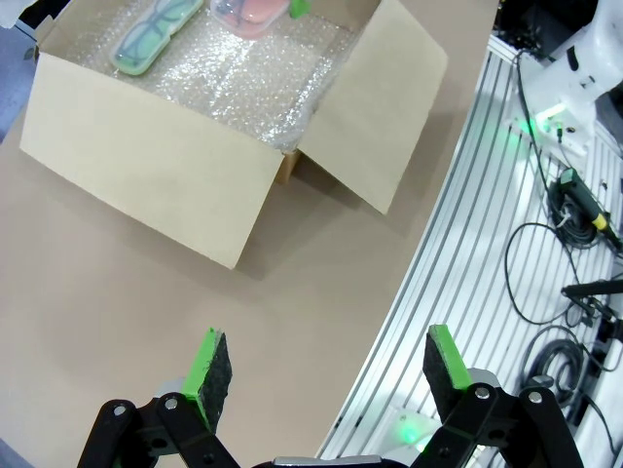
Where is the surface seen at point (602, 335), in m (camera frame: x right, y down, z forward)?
(0.672, 0.223, 0.593)

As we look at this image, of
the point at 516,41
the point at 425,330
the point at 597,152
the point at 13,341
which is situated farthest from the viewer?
the point at 516,41

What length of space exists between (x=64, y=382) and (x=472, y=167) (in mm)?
748

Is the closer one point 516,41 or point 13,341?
point 13,341

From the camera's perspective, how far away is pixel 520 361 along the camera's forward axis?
0.567 metres

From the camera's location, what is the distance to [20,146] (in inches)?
13.20

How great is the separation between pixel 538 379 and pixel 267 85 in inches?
27.00

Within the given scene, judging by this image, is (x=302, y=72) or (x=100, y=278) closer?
(x=100, y=278)

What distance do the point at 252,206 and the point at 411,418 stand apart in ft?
1.439

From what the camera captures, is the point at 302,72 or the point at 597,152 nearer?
the point at 302,72

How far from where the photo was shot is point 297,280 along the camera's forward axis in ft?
1.284

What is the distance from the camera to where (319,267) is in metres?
0.397

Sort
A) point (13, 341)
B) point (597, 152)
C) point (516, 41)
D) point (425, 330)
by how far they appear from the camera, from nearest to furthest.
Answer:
point (13, 341) → point (425, 330) → point (597, 152) → point (516, 41)

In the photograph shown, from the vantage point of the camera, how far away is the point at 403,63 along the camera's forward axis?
14.05 inches

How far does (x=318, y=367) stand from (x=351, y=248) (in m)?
0.141

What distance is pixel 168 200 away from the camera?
0.334 m

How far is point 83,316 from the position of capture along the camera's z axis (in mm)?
352

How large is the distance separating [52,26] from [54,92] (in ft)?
0.301

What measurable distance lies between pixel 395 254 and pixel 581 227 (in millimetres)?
536

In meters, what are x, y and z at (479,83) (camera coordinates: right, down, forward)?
(0.369, -0.342, 0.662)

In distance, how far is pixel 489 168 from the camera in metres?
0.626

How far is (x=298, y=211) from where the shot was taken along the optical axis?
1.322 ft

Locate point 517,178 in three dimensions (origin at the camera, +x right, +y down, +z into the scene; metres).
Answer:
(0.422, -0.123, 0.631)
